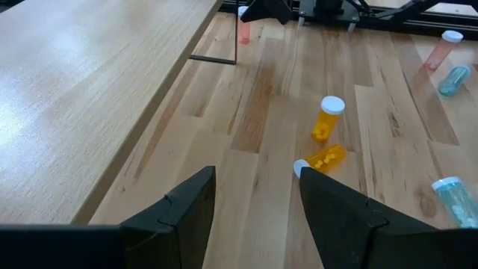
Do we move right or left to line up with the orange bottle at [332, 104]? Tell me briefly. Right for the orange bottle at [332, 104].
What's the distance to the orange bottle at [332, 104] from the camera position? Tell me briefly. Maybe 0.288 metres.
